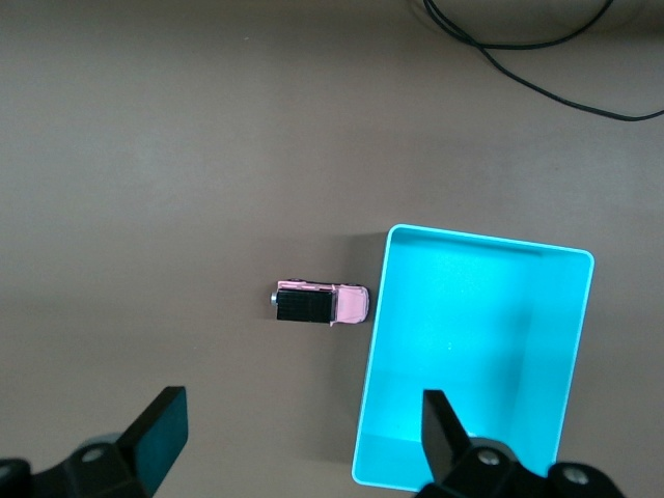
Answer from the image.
Compute the depth of the spot at column 249, row 431 in camera coordinates.
Answer: Around 58.8 centimeters
Compute the depth of the spot at column 385, row 476 in camera coordinates.
Answer: Around 49.8 centimeters
Compute the depth of the spot at column 296, row 68 in camera coordinates.
Answer: Around 55.4 centimeters
